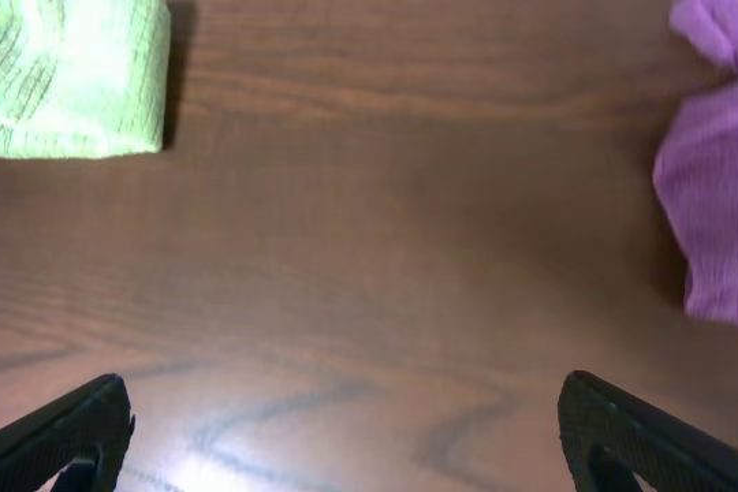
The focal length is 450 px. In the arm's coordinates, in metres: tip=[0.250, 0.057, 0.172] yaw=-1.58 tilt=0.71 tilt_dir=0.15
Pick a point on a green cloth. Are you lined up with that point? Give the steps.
Green cloth: pixel (60, 82)
Where the gripper would land if lowered vertically: (379, 382)
Gap right in the image ~ -0.227 m
Gap up in the image ~ 0.207 m
Image right, in the arm's axes = (cos(yaw), sin(yaw)) = (cos(-1.58), sin(-1.58)) = (-0.009, -1.000)
Image up, in the arm's axes = (-sin(yaw), cos(yaw)) = (1.000, -0.009)
Move = gap right * image right + gap up * image up = -0.227 * (-0.009, -1.000) + 0.207 * (1.000, -0.009) = (0.209, 0.225) m
New position = tip + move = (0.250, 0.057) + (0.209, 0.225) = (0.459, 0.282) m
Length of the move = sqrt(0.209**2 + 0.225**2) = 0.307 m
Lined up (within 0.02 m)? 0.307 >= 0.02, so no
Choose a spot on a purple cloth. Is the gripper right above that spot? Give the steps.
Purple cloth: pixel (716, 168)
Where the gripper would land if lowered vertically: (379, 382)
Gap right in the image ~ 0.199 m
Gap up in the image ~ 0.122 m
Image right, in the arm's axes = (cos(yaw), sin(yaw)) = (cos(-1.58), sin(-1.58)) = (-0.009, -1.000)
Image up, in the arm's axes = (-sin(yaw), cos(yaw)) = (1.000, -0.009)
Move = gap right * image right + gap up * image up = 0.199 * (-0.009, -1.000) + 0.122 * (1.000, -0.009) = (0.120, -0.200) m
New position = tip + move = (0.250, 0.057) + (0.120, -0.200) = (0.370, -0.143) m
Length of the move = sqrt(0.120**2 + (-0.200)**2) = 0.233 m
Lined up (within 0.02 m)? 0.233 >= 0.02, so no
